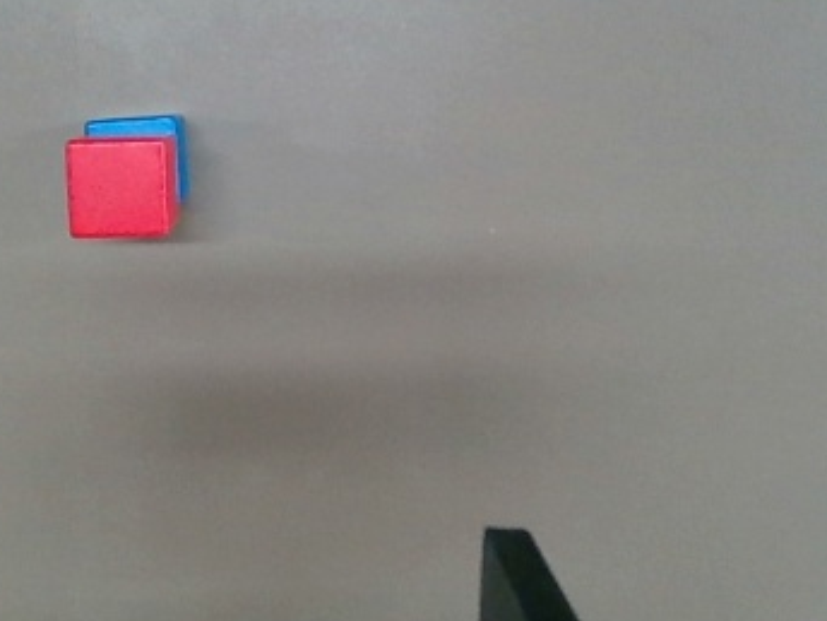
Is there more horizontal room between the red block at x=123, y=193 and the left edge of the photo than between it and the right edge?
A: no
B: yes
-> A
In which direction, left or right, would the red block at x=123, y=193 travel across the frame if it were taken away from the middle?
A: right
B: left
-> B
